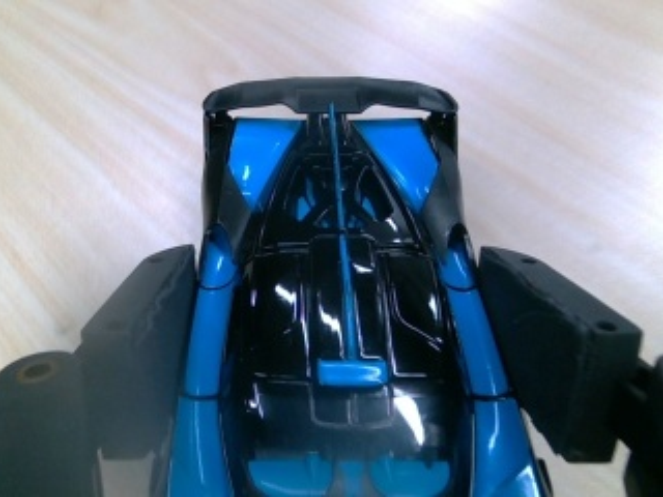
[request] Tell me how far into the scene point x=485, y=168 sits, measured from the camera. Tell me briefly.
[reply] Point x=485, y=168 is at a depth of 164 mm.
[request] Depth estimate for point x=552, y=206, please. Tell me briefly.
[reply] Point x=552, y=206 is at a depth of 158 mm.
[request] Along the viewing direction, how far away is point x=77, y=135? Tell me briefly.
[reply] In this image, the depth of point x=77, y=135 is roughly 155 mm.
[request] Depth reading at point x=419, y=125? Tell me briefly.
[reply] Point x=419, y=125 sits 103 mm from the camera.
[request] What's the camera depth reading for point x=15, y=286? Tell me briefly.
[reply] Point x=15, y=286 sits 124 mm from the camera.
